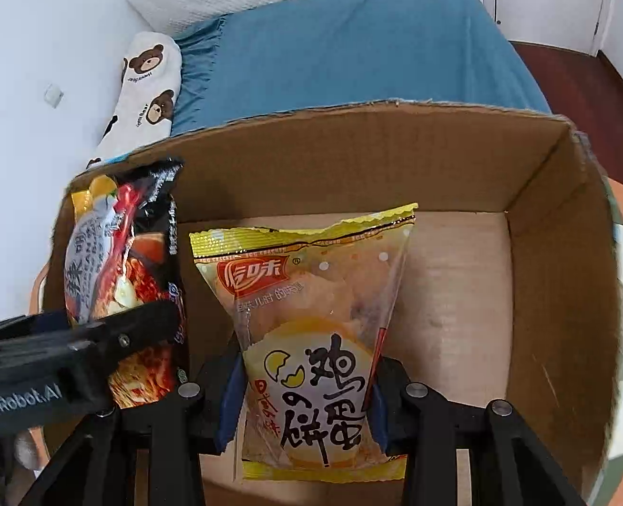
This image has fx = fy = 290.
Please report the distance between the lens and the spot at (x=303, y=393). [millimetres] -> about 92 mm
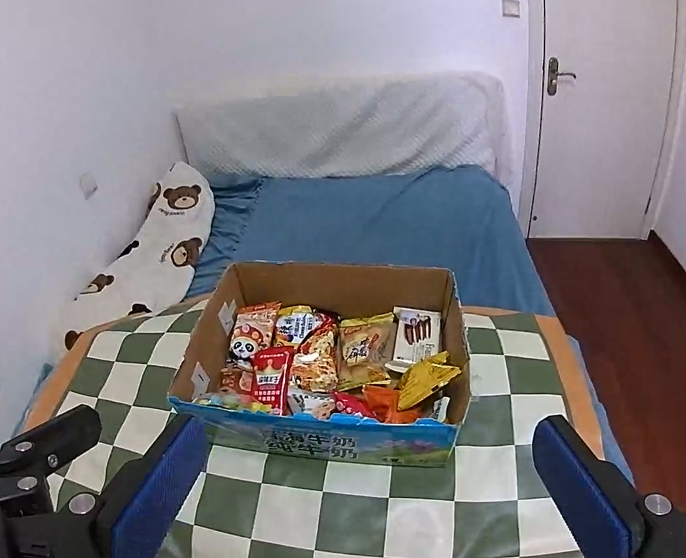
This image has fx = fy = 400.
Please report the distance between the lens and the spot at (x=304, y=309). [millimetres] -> about 617 mm
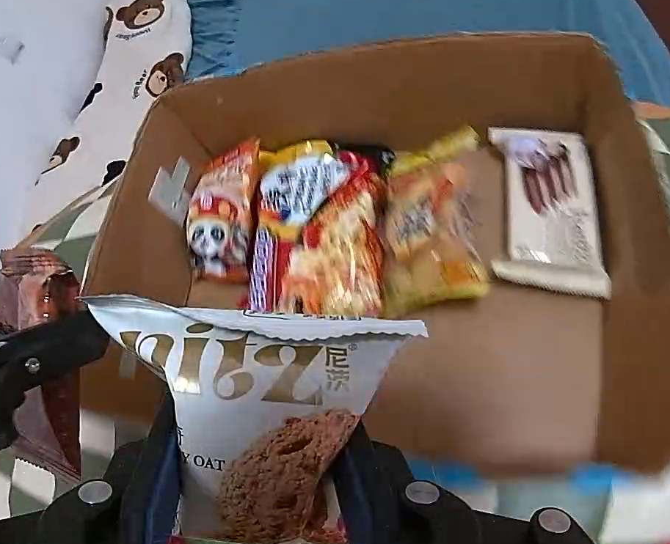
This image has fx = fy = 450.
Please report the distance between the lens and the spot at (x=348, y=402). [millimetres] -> about 94 mm
